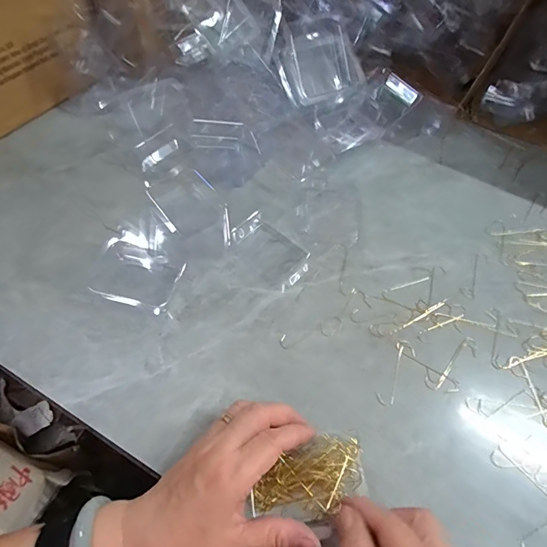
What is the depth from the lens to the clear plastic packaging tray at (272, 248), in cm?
42.2
